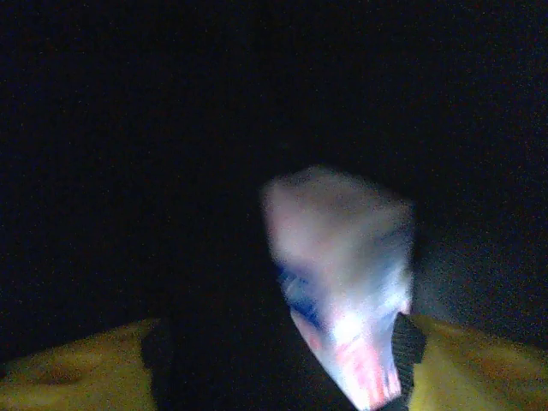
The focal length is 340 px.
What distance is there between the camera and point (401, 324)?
8.7 centimetres

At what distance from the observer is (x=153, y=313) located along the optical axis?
140 millimetres

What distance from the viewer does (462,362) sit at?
0.064 meters

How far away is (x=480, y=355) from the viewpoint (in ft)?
0.226

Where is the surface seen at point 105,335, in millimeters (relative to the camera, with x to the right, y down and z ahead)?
(-39, 29, 77)

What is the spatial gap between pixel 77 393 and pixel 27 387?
0.034ft

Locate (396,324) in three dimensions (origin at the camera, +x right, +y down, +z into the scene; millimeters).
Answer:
(33, 32, 92)

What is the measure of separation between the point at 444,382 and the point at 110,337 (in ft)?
0.238

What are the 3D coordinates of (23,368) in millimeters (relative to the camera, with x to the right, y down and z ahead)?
(-49, 31, 65)

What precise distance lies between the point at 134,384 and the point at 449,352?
0.216ft

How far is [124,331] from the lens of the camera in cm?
8.2

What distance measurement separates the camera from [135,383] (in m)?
0.072

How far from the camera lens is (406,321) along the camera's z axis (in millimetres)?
83

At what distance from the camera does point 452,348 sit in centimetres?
6.9

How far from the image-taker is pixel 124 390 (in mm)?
67
